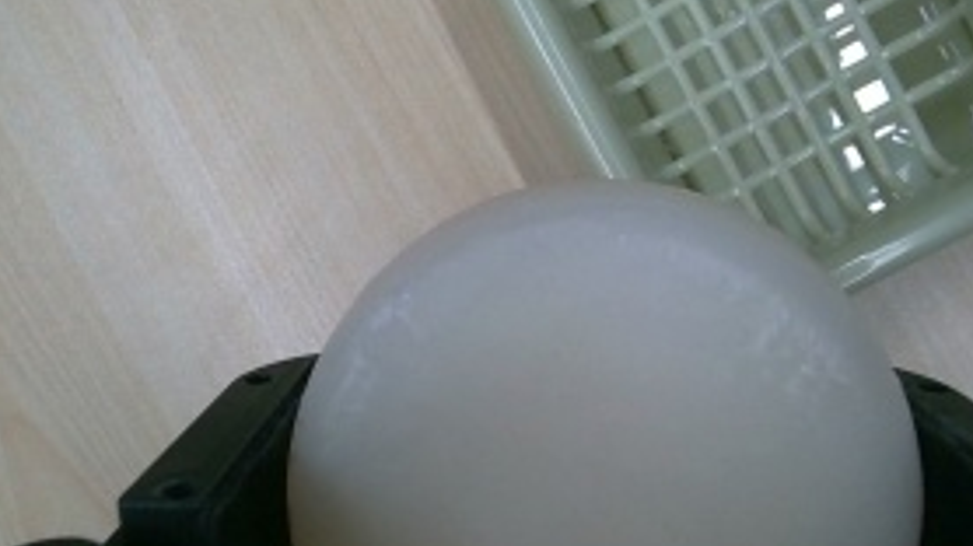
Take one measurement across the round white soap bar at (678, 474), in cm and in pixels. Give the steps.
True size ≈ 6.5 cm
Edge pixels: (292, 474), (918, 474)
Size in the image = 918 − 292 = 626 px
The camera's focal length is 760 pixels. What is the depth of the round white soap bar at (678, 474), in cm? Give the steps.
Depth = focal length × true size / size in the image = 760 × 6.5 / 626 = 7.9 cm
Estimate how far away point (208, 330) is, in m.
0.182
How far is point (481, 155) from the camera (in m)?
0.173
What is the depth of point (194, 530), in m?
0.066
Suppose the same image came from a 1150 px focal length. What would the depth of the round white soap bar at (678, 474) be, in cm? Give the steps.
Depth = focal length × true size / size in the image = 1150 × 6.5 / 626 = 11.9 cm
